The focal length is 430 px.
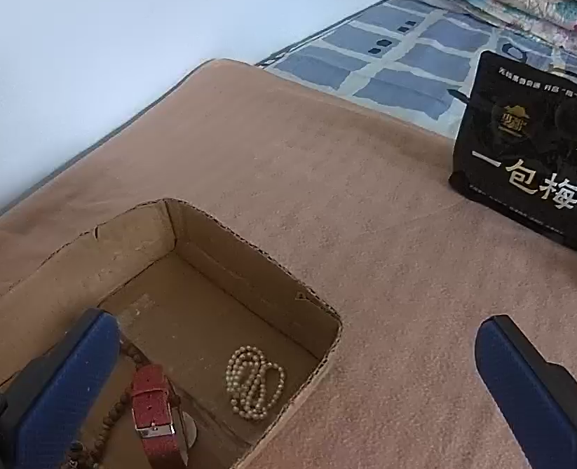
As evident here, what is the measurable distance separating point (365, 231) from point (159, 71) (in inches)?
12.64

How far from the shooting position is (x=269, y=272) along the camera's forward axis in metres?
0.273

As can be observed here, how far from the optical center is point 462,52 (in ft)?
2.314

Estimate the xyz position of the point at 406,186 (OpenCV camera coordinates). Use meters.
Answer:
(0.118, -0.047, 0.419)

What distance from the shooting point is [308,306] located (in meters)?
0.258

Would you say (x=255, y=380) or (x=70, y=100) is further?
(x=70, y=100)

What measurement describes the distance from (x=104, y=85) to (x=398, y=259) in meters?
0.357

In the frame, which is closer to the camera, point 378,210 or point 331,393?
point 331,393

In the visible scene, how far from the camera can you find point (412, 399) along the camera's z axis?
27.0cm

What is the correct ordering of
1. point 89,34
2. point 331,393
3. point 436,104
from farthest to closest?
point 436,104 → point 89,34 → point 331,393

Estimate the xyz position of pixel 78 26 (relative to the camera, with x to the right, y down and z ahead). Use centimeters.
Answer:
(-21.4, -20.4, 36.1)

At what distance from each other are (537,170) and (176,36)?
43.6 cm

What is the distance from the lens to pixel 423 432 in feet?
0.833

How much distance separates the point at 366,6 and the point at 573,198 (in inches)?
28.94

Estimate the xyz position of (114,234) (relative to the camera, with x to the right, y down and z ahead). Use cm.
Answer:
(-12.3, 0.2, 29.1)

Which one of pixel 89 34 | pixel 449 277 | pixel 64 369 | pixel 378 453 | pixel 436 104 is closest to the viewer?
pixel 64 369

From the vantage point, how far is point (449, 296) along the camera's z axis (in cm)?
32.9

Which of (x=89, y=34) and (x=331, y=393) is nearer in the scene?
(x=331, y=393)

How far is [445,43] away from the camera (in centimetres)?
73.3

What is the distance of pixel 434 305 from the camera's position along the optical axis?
12.75 inches

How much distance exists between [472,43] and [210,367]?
2.540 feet

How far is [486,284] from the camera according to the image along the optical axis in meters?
0.337

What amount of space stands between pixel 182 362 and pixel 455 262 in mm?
234
